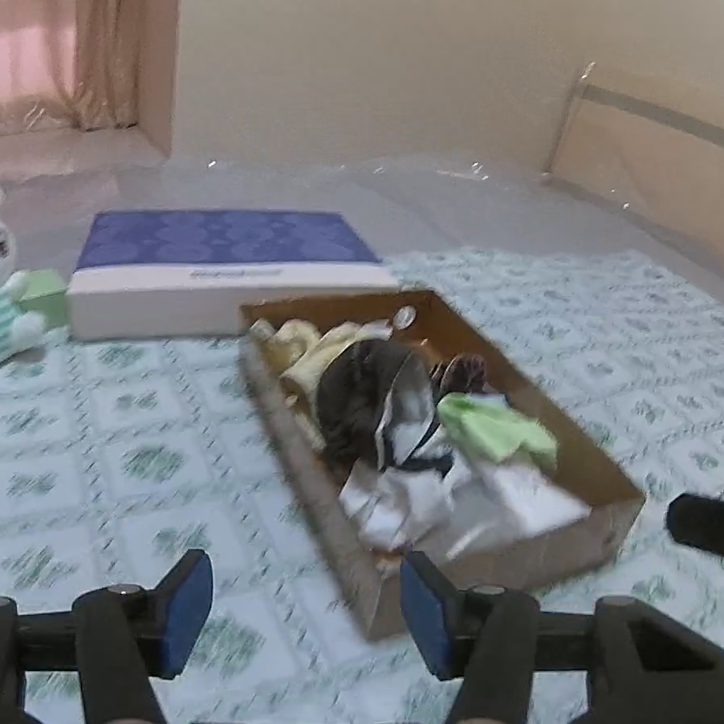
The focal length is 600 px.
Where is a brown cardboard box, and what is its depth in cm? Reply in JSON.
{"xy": [441, 334], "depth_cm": 62.6}
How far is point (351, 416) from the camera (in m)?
0.453
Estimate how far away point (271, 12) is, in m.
1.194
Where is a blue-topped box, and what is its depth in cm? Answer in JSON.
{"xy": [155, 272], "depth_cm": 61.5}
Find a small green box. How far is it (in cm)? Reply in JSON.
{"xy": [43, 290], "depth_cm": 60.3}
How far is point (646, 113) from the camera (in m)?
1.373
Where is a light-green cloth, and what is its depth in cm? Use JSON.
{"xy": [485, 428], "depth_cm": 44.0}
